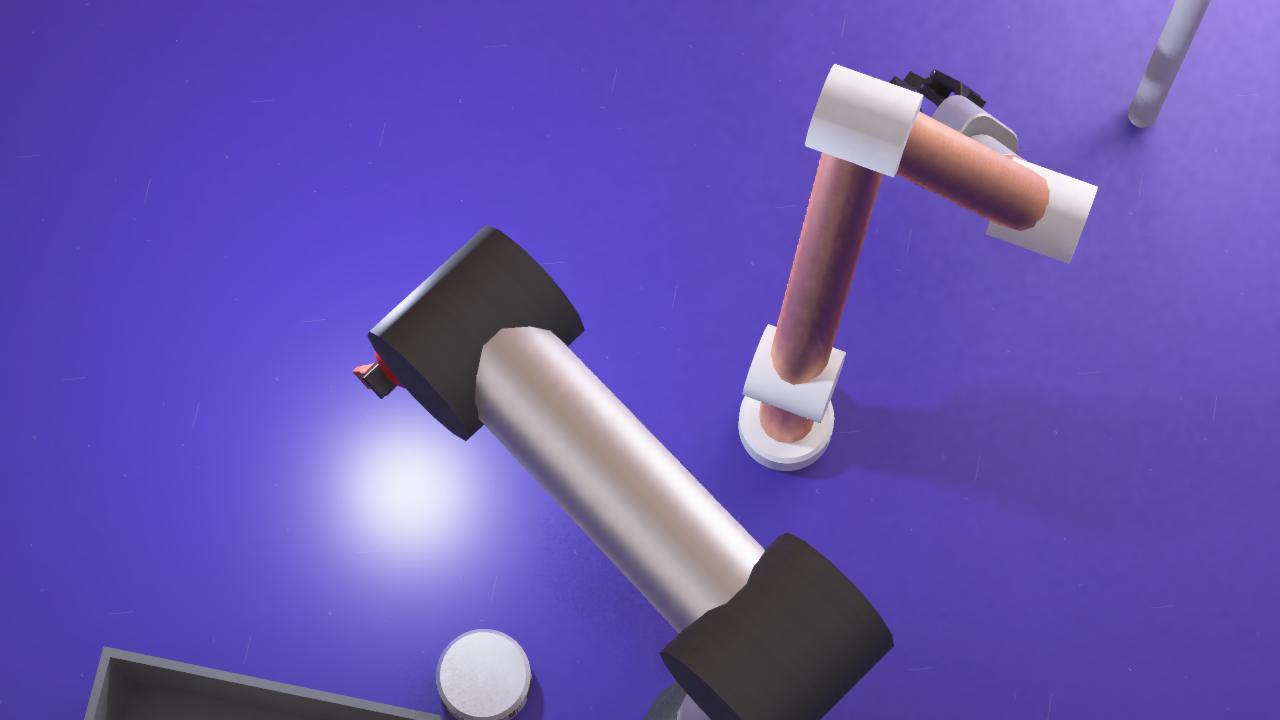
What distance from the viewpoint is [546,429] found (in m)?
1.988

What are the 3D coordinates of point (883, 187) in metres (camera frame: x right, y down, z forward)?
(0.233, -0.165, 2.675)

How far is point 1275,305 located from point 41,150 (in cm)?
118.7

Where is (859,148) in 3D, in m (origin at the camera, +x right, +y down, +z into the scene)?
(0.167, -0.161, 2.120)

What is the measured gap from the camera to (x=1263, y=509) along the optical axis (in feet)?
8.463

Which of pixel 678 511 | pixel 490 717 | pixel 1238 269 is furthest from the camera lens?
pixel 1238 269

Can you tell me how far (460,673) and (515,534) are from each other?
148 millimetres

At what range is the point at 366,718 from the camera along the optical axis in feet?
8.047

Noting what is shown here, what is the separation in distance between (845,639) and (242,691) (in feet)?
2.481

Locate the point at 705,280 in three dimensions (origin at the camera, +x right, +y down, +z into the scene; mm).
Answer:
(62, -75, 2647)

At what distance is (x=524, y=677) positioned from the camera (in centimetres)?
249.9

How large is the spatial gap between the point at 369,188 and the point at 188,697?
0.515 m

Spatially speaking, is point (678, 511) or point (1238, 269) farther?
point (1238, 269)

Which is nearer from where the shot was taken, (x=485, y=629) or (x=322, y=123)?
(x=485, y=629)

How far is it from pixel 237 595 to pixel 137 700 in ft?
0.427

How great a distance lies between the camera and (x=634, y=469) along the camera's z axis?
77.10 inches

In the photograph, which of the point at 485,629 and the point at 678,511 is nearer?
the point at 678,511

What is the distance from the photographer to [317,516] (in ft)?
8.462

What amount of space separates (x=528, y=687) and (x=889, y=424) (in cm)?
41.9

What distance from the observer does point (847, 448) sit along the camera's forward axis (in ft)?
8.522

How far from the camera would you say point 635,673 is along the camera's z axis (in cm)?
253.5

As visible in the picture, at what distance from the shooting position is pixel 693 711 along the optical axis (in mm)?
2169

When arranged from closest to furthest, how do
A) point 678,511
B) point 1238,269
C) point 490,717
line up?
1. point 678,511
2. point 490,717
3. point 1238,269
